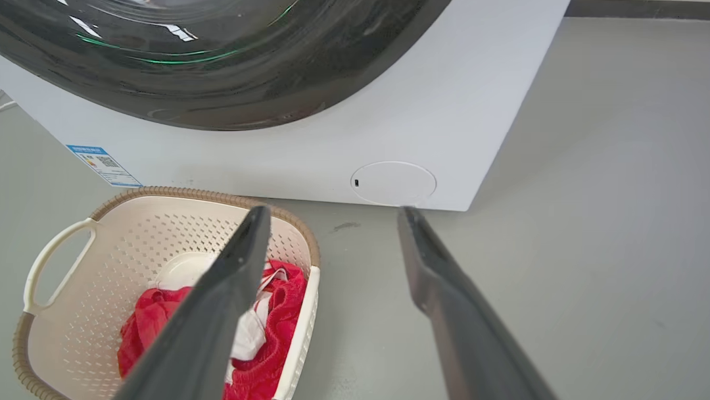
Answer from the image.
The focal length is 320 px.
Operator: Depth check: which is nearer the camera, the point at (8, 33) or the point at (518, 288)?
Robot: the point at (8, 33)
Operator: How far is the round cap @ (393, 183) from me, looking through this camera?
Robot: 18.0 in
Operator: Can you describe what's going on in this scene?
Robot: A laundry basket with some fabric items in it sits on a plain floor, right beside a front-loading washing machine. The machine's big round door is partly visible at the top, and two dark gripper fingers reach in from the bottom of the view.
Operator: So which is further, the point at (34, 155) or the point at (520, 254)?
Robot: the point at (34, 155)
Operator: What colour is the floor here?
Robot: Grey
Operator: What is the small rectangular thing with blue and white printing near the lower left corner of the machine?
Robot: It's a label stuck on the front of the machine.
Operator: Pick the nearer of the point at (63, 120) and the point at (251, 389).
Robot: the point at (251, 389)
